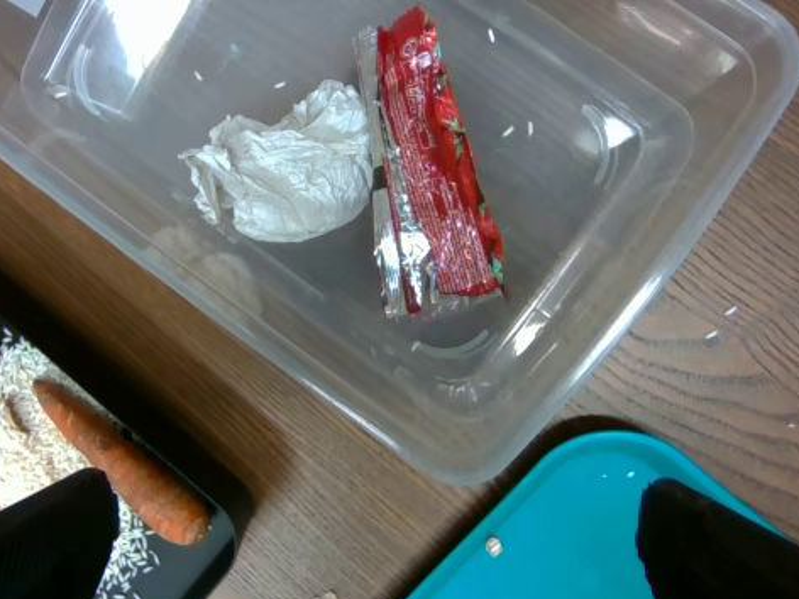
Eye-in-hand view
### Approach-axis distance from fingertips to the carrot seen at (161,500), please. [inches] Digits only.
5.7

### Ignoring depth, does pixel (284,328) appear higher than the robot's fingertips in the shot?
yes

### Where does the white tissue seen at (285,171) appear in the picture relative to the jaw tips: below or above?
above

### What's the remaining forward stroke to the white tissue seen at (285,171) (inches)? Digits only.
7.1

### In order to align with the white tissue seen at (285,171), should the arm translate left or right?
left

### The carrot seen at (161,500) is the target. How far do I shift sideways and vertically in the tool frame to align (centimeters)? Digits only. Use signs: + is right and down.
[-11.4, 14.7]

